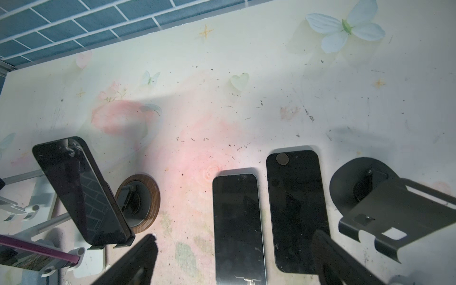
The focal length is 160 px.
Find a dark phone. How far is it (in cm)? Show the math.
Location: (64, 157)
Edges: (54, 141), (115, 243)
Size in pixels = sqrt((115 - 54)**2 + (243 - 141)**2) = 119 px
Actual size ~ 14.5 cm
Distance from the camera = focal length * actual size / size in pixels = 160 * 14.5 / 119 = 19.5 cm
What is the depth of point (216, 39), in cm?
32.3
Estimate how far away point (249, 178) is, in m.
0.24
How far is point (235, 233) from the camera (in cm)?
23.3
